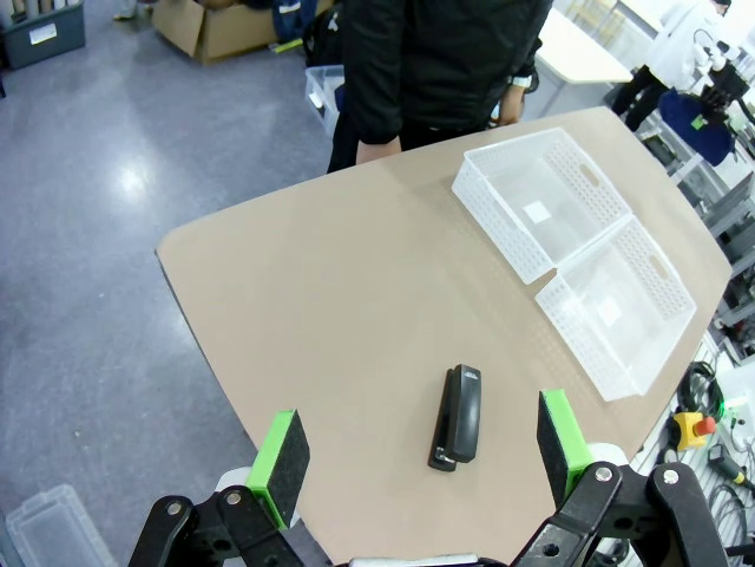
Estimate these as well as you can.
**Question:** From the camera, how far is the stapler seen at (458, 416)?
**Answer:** 43.4 cm

